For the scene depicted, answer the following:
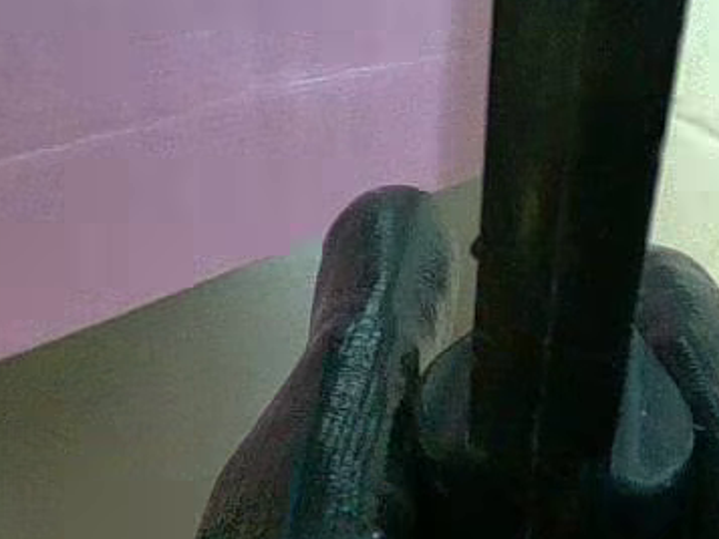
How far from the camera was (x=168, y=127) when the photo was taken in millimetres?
475

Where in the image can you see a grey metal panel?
[71,439]

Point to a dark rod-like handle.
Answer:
(583, 135)

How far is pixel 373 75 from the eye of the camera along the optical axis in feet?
1.77

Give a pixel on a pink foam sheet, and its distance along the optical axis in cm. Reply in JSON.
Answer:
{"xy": [111, 37], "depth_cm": 42.8}

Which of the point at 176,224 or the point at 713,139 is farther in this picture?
the point at 713,139

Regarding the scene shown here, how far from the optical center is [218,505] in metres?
0.06

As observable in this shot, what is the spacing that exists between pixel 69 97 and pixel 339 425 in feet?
1.35

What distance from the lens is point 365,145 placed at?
0.57 m

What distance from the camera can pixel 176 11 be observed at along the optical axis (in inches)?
17.27

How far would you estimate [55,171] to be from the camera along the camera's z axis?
452mm

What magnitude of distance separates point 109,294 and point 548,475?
0.49 m

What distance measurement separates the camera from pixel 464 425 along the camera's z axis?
0.207 ft

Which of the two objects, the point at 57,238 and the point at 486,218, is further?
the point at 57,238

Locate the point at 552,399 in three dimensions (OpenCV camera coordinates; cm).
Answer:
(1.3, 0.9, 5.6)

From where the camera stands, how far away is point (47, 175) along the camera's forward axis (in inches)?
17.76

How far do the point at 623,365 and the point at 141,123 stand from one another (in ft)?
1.44

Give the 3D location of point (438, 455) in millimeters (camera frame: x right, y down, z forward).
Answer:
(6, 14, 63)

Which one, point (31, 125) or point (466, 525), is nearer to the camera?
point (466, 525)

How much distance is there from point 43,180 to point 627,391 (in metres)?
0.43
